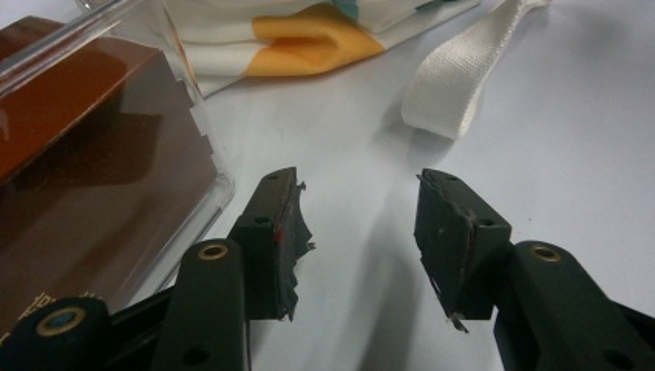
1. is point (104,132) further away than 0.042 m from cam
Yes
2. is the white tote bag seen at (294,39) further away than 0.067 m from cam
Yes
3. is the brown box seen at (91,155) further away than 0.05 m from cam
Yes
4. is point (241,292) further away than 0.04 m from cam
Yes
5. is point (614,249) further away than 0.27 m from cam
No
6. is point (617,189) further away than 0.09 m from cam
Yes
